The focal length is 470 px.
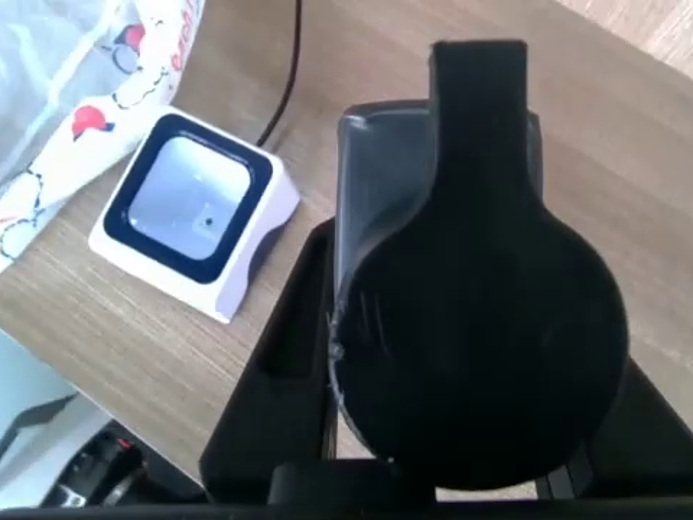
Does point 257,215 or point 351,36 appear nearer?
point 257,215

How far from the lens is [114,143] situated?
0.304 metres

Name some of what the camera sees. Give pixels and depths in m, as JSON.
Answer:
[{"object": "white shopping bag", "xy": [16, 130], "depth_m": 0.380}, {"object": "white barcode scanner", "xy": [197, 210], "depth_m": 0.297}]

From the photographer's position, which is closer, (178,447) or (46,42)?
(178,447)

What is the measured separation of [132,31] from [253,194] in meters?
0.214

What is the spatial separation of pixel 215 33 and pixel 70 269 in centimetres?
22.2

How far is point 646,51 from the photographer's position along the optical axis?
0.365 metres

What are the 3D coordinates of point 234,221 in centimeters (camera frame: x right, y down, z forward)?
(-6.7, -2.3, 28.8)

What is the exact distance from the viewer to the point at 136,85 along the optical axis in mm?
297

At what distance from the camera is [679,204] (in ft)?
1.147

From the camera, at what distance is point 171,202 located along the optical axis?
299 mm

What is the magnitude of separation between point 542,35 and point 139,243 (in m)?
0.360

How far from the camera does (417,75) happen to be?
38.7 centimetres

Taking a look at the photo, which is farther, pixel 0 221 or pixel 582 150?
pixel 582 150

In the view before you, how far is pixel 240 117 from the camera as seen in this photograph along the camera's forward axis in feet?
1.243

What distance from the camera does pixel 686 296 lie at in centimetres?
33.2

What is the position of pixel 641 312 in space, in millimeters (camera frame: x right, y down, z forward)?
(215, 38, 330)
